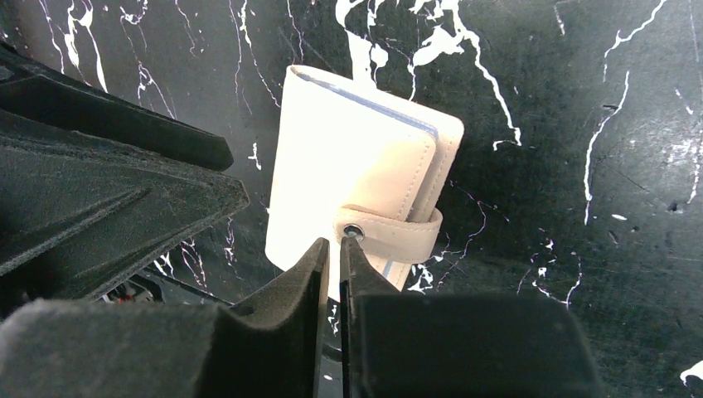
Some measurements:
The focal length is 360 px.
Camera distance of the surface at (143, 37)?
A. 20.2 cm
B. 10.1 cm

A. 20.2 cm

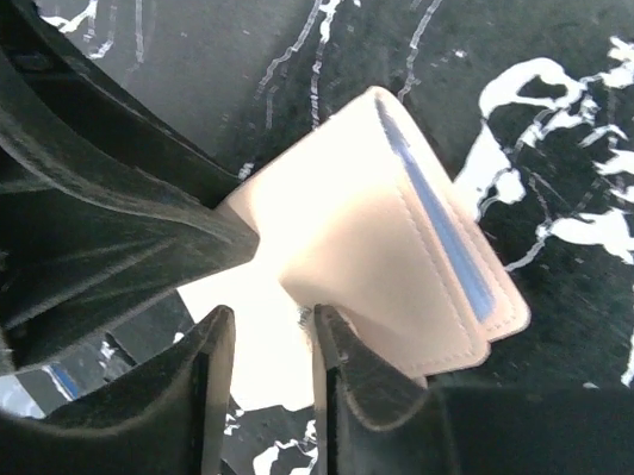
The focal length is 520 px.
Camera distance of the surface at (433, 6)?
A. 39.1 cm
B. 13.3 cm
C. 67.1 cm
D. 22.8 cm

B. 13.3 cm

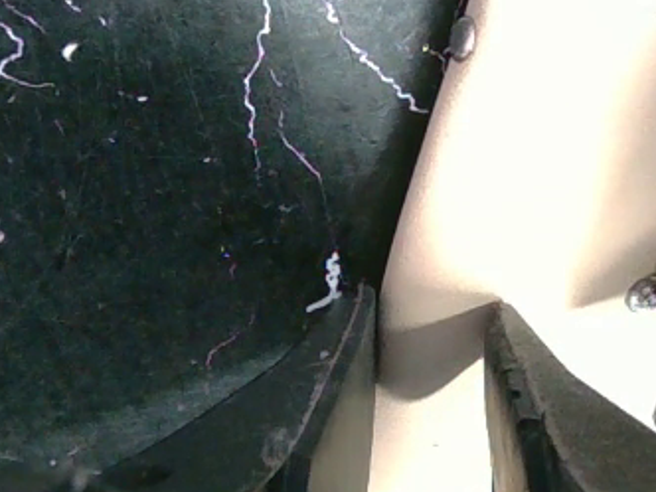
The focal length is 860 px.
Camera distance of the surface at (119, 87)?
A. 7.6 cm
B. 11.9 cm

B. 11.9 cm

